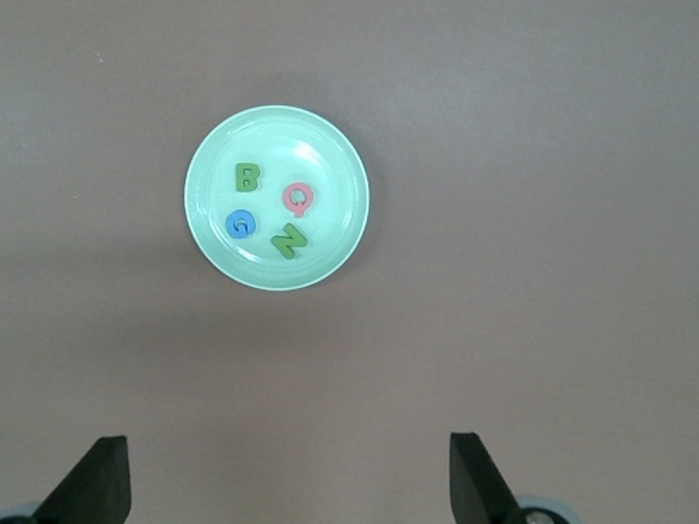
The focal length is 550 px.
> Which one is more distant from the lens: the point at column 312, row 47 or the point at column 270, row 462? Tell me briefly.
the point at column 270, row 462
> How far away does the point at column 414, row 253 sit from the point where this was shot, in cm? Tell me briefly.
Maybe 61.6 centimeters.
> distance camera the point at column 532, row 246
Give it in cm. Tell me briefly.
61.6 centimeters, roughly.
